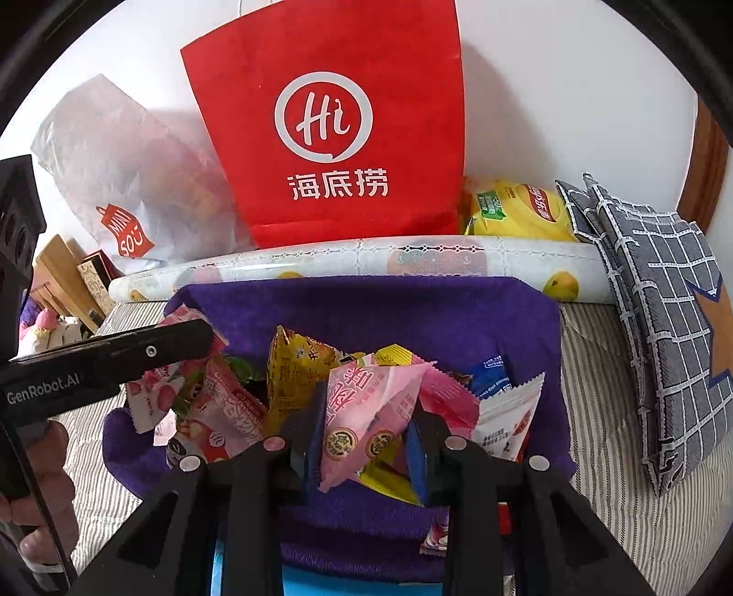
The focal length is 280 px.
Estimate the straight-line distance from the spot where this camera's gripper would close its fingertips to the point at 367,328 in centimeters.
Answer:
10.9

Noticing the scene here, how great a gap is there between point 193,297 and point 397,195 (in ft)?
0.759

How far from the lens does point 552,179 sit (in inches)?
11.11

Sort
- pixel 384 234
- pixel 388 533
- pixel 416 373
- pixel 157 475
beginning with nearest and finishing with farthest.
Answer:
1. pixel 416 373
2. pixel 388 533
3. pixel 157 475
4. pixel 384 234

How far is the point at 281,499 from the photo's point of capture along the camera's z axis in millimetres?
66

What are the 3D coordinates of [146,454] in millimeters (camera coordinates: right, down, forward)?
(-190, 120, 175)

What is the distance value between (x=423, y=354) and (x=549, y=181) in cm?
30.6

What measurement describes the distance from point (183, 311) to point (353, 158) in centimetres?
17.7

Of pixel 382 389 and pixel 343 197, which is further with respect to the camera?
pixel 343 197

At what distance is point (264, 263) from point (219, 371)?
0.398 feet

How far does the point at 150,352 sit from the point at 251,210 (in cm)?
22.0

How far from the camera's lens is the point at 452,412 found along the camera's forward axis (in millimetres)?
133

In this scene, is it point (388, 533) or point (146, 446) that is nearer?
point (388, 533)

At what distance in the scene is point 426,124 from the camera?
174 mm

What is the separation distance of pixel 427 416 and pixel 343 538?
4.52 inches

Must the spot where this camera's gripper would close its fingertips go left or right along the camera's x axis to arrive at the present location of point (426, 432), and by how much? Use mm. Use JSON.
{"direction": "right", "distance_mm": 20}

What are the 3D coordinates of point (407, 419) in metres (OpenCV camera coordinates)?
(0.016, 0.034, 0.092)

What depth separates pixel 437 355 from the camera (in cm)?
20.8

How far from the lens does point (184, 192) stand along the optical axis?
25.1 centimetres

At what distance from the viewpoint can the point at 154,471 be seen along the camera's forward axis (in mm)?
165

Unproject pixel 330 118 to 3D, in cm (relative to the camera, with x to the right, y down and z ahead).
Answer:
(-2.4, -16.1, 18.4)

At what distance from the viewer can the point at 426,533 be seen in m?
0.131

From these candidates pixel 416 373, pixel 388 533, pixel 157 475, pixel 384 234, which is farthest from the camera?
pixel 384 234

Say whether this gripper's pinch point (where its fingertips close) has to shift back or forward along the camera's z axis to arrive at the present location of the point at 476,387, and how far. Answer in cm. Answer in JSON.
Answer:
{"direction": "forward", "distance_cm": 4.1}

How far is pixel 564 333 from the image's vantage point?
20.8cm

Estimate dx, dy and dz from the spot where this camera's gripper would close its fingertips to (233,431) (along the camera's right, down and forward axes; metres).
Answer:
(-0.080, 0.033, 0.023)
